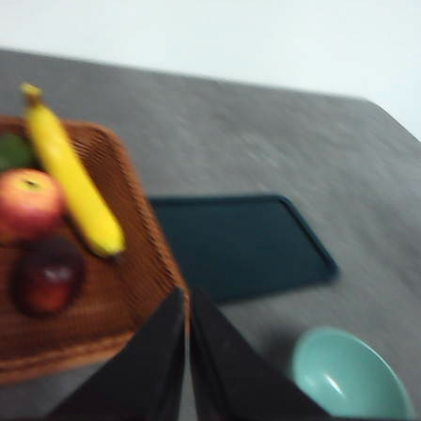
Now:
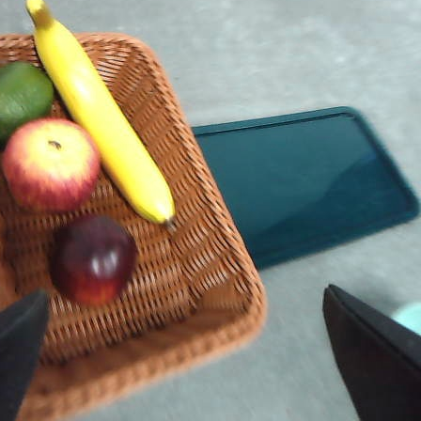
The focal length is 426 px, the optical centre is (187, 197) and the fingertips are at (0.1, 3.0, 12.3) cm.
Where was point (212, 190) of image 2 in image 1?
[156, 231]
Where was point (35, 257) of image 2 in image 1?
out of view
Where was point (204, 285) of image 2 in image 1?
[143, 309]
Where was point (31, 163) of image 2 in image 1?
[7, 194]
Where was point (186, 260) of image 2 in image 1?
[130, 291]
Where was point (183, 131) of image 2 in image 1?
[136, 189]
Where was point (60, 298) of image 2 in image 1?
[15, 312]
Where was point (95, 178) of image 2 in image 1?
[58, 214]
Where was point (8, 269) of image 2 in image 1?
out of view
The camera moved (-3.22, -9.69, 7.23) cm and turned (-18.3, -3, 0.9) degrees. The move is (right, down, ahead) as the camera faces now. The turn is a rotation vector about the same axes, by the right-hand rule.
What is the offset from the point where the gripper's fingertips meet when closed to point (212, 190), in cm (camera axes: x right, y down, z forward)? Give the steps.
Same point in image 1: (156, 231)
Lens distortion: small
Without the rotation = (156, 231) rotated by (18.3, 3, -0.9) degrees = (177, 93)
Parallax in y = 93 - 190 = -97 px
Pixels from centre = 93 - 197 = -104 px
Depth = (focal length * move down - pixels from centre * move ahead) / parallax = (426 * (-9.69) - (-104) * 7.23) / (-97) = (-4127.94 - (-751.92)) / (-97) = -3376.02 / (-97) = 34.8 cm
Right of the camera = (x - centre x) * depth / focal length = (212 - 187) * 34.8 / 426 = 2.0 cm
Down from the camera = (y - centre y) * depth / focal length = (190 - 197) * 34.8 / 426 = -0.6 cm
Offset = (right, down, depth) - fingertips = (2.0, -0.6, 34.8) - (0.1, 3.0, 12.3) = (1.9, -3.6, 22.5) cm
Would closing now pinch that exact spot? no
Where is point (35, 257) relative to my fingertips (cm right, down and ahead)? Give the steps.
Same point in image 1: out of view, so can't triangulate
Depth: about 33.0 cm
Right of the camera = (x - centre x) * depth / focal length = (35 - 187) * 33.0 / 426 = -11.8 cm
Down from the camera = (y - centre y) * depth / focal length = (257 - 197) * 33.0 / 426 = 4.6 cm
Offset = (right, down, depth) - fingertips = (-11.8, 4.6, 33.0) - (0.1, 3.0, 12.3) = (-11.9, 1.6, 20.7) cm
Would closing now pinch that exact spot? no
